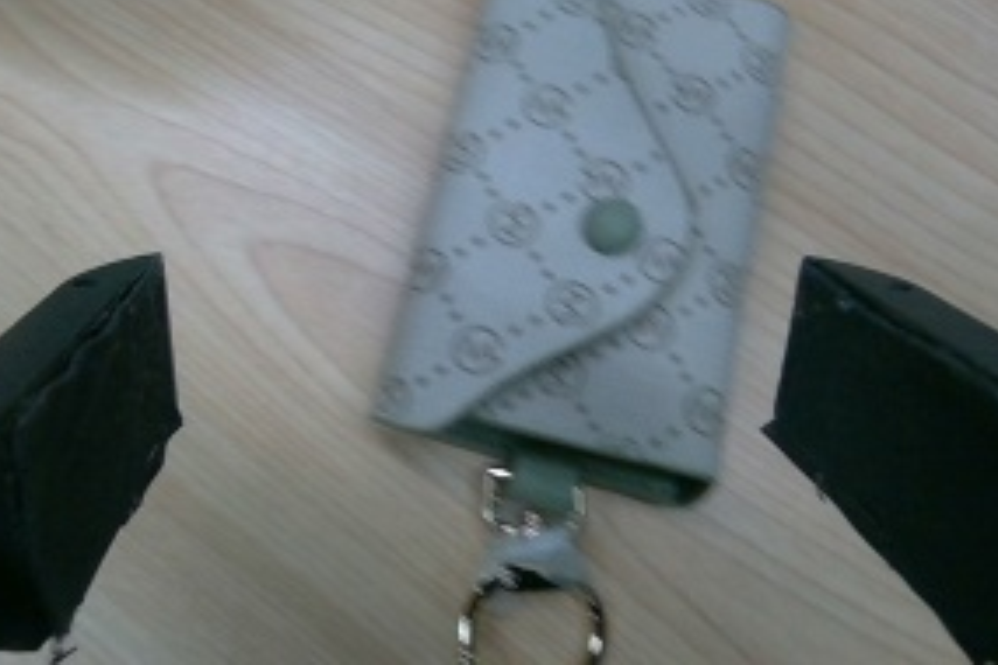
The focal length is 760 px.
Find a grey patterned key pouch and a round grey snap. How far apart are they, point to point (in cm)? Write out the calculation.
Grey patterned key pouch: at (555, 369), depth ≈ 13.5 cm
Round grey snap: at (614, 218), depth ≈ 13.6 cm
Difference across the image ≈ 2.9 cm
Depth difference = 13.6 - 13.5 = 0.1 cm
Distance = sqrt(difference across the image^2 + depth difference^2) = sqrt(2.9^2 + 0.1^2) = 2.9 cm
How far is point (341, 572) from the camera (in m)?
0.146
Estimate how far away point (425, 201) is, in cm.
16.6
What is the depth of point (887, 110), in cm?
17.1
